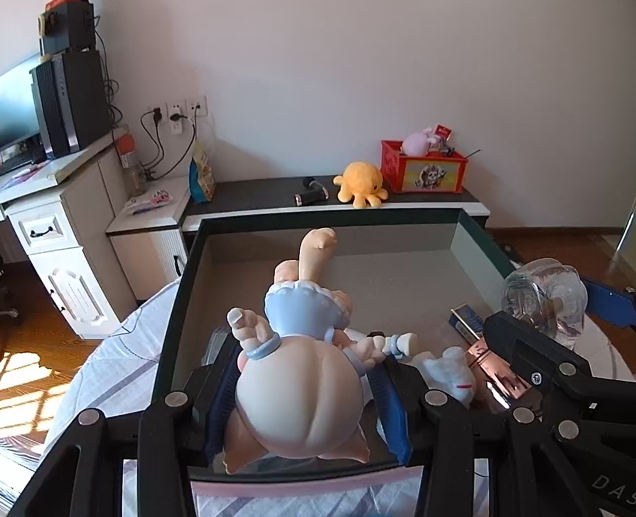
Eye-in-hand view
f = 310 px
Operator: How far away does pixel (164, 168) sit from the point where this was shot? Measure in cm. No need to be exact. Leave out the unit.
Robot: 117
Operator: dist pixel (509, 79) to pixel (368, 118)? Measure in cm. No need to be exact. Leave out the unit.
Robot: 82
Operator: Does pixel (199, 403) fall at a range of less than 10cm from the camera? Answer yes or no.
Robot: yes
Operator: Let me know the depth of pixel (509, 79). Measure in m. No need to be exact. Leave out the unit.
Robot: 1.14
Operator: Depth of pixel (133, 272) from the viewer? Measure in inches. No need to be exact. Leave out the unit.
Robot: 41
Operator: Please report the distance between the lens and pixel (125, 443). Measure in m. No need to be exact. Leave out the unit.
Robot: 0.06
